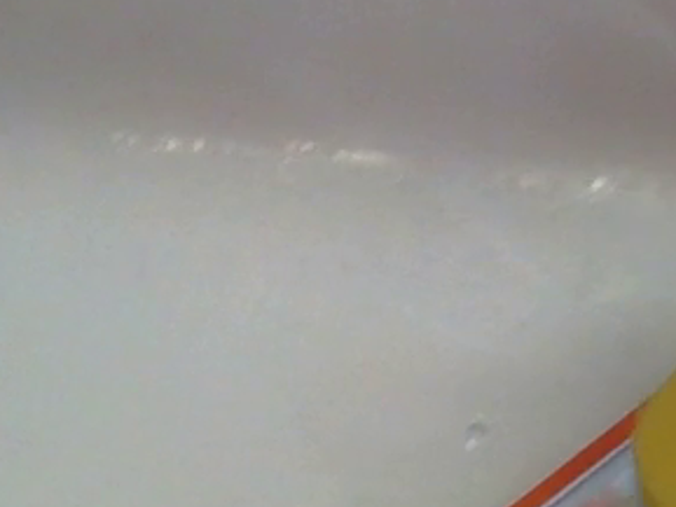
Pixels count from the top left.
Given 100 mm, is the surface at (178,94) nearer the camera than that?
No
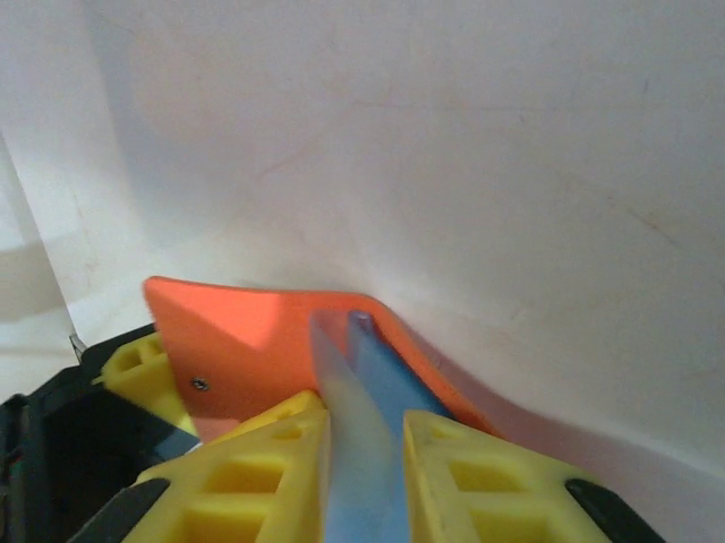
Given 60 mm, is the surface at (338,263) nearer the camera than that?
No
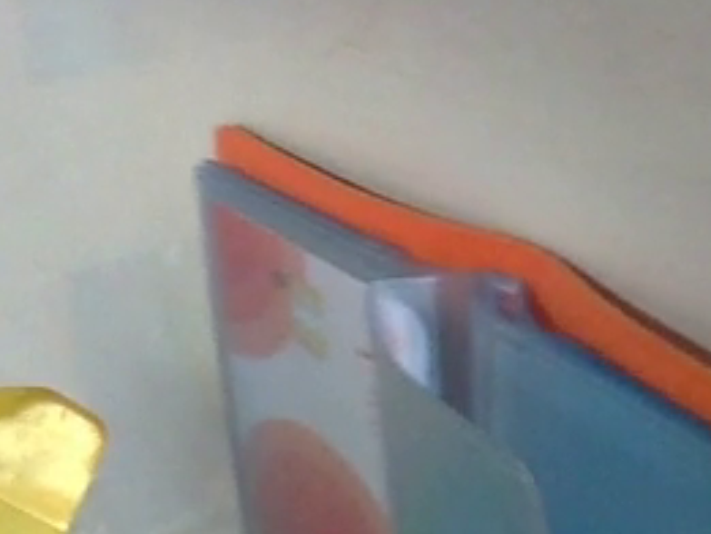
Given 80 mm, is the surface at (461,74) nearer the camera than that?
No
